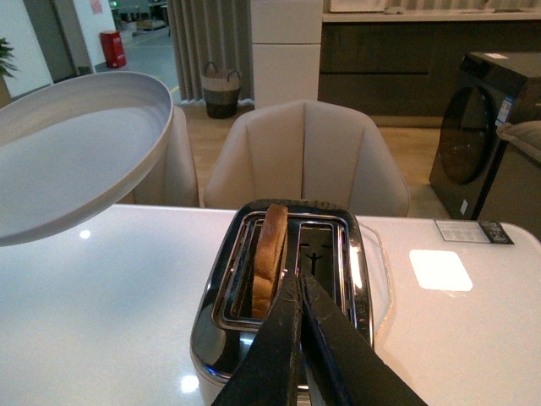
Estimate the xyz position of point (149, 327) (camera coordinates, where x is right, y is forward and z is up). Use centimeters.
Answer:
(-18.3, 50.5, -18.2)

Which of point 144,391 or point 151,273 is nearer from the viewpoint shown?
point 144,391

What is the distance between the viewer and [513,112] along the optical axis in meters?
1.44

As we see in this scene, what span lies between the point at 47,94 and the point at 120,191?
187 mm

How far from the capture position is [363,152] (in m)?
0.84

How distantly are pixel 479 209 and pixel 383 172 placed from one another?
3.904 ft

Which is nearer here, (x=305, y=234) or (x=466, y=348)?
(x=305, y=234)

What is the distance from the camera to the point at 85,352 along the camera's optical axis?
47.3 cm

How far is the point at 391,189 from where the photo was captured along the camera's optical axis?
31.14 inches

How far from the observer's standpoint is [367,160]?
830 millimetres

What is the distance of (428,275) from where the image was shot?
0.59 metres

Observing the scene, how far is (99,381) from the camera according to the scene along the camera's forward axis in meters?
0.44

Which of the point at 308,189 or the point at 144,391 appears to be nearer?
the point at 144,391

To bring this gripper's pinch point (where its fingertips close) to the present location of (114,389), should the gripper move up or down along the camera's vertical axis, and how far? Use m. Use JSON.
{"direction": "down", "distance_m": 0.213}

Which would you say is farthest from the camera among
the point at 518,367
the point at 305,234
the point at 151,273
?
the point at 151,273

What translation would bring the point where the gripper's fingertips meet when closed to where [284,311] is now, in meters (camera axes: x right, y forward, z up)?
(-0.005, -0.021, -0.002)

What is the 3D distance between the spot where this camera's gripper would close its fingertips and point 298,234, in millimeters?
288

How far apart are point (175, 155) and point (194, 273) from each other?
15.48 inches

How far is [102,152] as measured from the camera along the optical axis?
0.30 metres

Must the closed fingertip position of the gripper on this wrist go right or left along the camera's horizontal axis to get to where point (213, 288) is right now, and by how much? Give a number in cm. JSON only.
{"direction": "left", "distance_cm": 6.1}

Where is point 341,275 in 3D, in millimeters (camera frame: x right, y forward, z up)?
(68, 326, -66)

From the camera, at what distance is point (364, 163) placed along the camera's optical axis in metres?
0.84

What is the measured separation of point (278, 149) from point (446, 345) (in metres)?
0.57

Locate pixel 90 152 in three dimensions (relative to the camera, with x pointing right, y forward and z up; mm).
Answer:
(-163, 301, 49)

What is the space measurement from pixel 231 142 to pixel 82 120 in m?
0.51

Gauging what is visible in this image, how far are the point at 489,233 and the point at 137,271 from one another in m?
0.69

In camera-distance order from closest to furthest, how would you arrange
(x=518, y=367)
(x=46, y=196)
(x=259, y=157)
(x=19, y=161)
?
(x=46, y=196) < (x=19, y=161) < (x=518, y=367) < (x=259, y=157)
